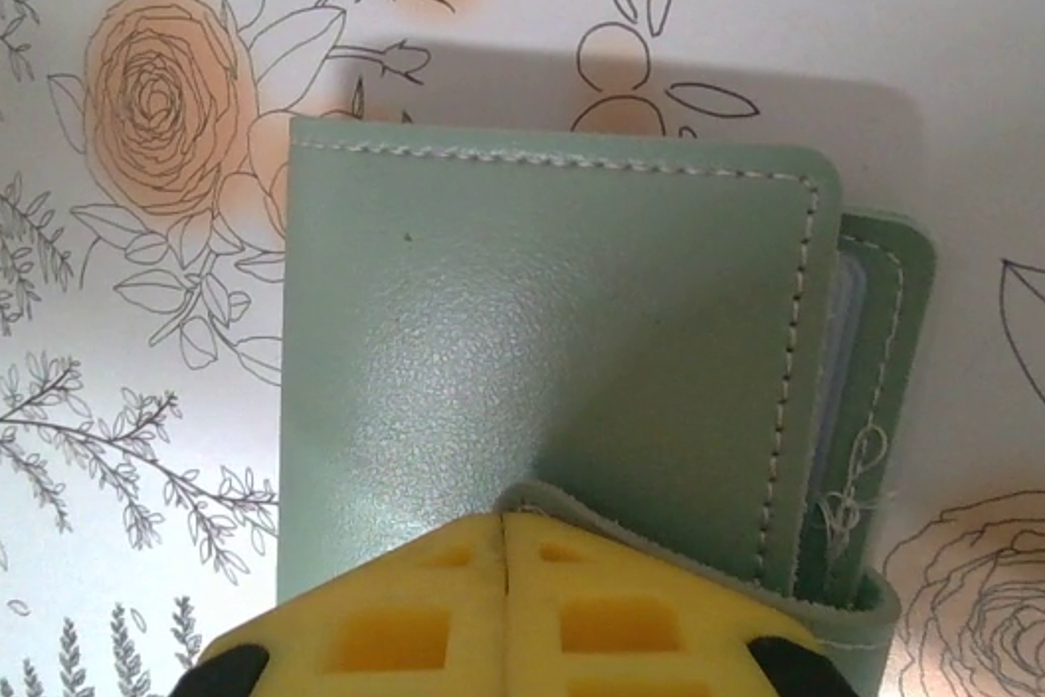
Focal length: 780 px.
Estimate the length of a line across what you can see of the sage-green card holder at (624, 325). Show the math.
Real span ≈ 7.9 cm
Opposite edges: (283, 366), (893, 427)
Span in pixels = √((893 − 283)² + (427 − 366)²) = 613 px
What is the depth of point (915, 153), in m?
0.085
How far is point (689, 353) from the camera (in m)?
0.085
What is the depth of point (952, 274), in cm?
8.5
